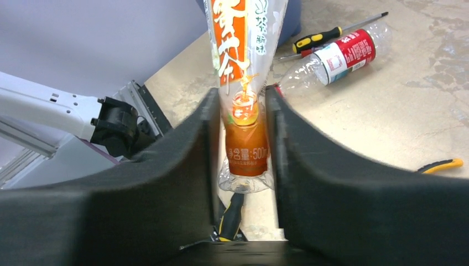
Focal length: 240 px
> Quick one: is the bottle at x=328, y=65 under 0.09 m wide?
yes
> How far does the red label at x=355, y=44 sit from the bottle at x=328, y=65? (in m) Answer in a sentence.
The distance is about 0.051 m.
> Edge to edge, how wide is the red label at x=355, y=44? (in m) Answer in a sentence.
My estimate is 0.049 m.
